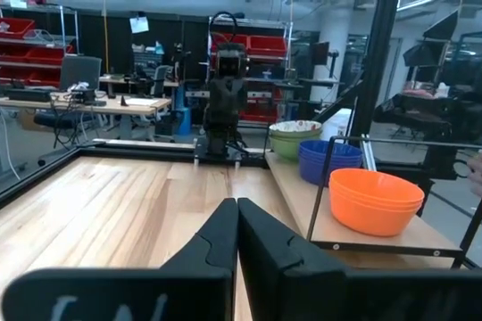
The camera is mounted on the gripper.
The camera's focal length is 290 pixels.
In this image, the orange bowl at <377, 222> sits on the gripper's right.
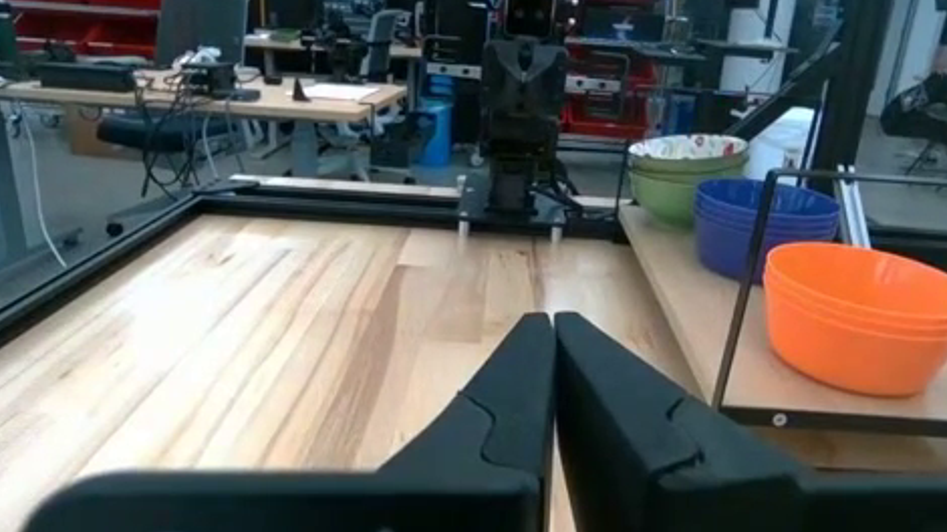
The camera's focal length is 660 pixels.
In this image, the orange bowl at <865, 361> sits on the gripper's right.
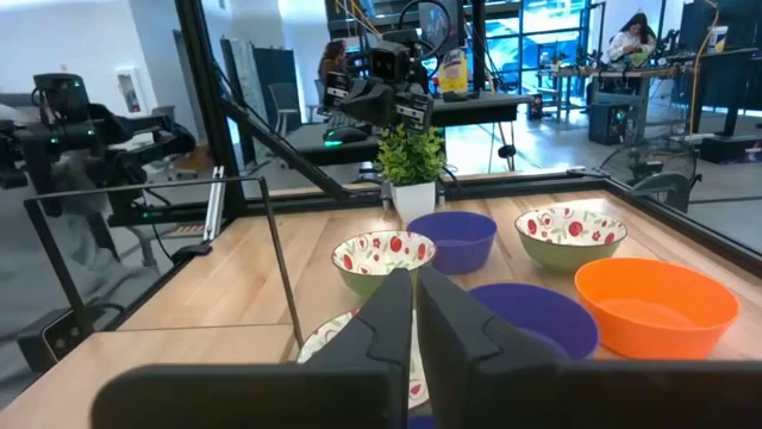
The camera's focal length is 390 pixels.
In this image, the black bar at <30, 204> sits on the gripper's left.
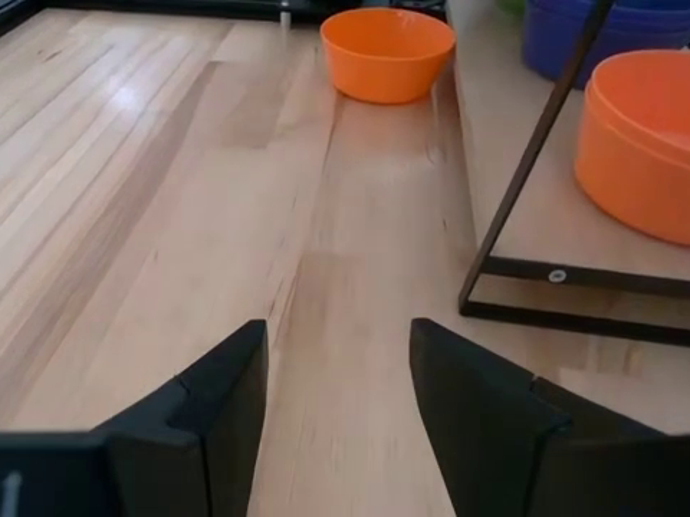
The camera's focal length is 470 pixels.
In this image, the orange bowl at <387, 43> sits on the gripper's right.
